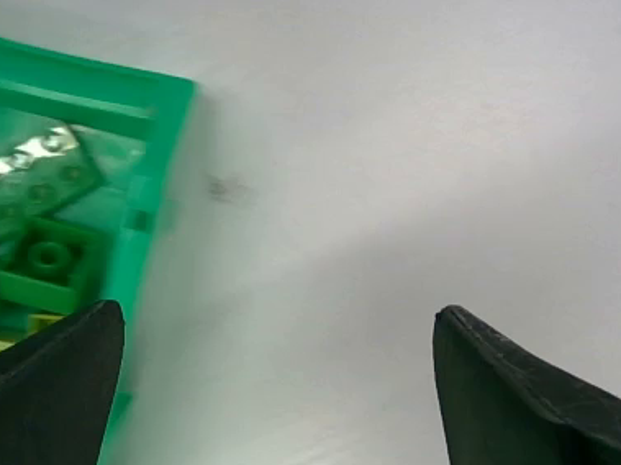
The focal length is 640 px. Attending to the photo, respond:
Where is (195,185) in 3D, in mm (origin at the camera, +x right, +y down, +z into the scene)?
(-52, -21, 288)

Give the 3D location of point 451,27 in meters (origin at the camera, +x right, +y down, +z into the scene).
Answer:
(0.064, -0.094, 0.295)

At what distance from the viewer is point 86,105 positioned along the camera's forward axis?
23.8cm

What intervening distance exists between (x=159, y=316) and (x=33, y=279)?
2.37 inches

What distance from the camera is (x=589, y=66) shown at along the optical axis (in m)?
0.302

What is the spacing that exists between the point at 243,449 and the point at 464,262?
13.6cm

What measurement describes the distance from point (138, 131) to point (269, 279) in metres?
0.087

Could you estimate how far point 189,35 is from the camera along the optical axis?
284 mm

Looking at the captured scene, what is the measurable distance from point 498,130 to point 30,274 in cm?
21.6

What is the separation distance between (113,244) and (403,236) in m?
0.131

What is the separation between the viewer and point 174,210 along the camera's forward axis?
288 millimetres

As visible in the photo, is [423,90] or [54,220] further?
[423,90]

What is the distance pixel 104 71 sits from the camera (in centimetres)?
24.9

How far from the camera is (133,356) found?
290 mm

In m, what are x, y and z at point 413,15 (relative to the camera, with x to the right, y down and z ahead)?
(0.047, -0.099, 0.293)

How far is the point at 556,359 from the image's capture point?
1.017ft

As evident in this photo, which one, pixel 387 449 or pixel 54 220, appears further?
pixel 387 449

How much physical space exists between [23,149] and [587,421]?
253mm

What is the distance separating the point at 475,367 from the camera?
0.112 meters

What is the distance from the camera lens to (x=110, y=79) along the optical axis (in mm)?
247
